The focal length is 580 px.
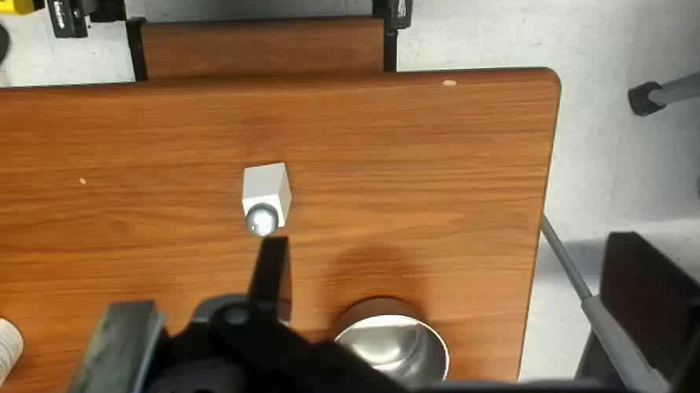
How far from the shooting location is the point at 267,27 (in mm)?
652

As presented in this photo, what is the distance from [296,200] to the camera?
512 mm

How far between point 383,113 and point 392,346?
0.802ft

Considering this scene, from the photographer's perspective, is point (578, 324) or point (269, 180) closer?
point (269, 180)

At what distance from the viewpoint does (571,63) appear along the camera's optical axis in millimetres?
1292

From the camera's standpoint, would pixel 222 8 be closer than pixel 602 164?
Yes

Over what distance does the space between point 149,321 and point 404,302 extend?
1.537 feet

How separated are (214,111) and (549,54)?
1.012 meters

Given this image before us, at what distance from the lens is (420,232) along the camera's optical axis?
535 mm

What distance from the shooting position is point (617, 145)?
1.381 metres

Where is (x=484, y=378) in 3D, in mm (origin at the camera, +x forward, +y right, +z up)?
(618, 143, -195)

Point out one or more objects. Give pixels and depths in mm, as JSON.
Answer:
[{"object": "table", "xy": [78, 240], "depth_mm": 516}]

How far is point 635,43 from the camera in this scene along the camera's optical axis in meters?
1.277

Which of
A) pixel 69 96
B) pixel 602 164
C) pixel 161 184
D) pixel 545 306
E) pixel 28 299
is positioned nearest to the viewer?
pixel 69 96

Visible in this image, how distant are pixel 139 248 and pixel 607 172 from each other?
1.213m

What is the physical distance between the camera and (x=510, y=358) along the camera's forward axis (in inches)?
24.00

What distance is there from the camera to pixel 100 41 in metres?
1.210

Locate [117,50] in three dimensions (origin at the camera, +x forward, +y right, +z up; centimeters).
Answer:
(122.0, -49.2, 30.9)
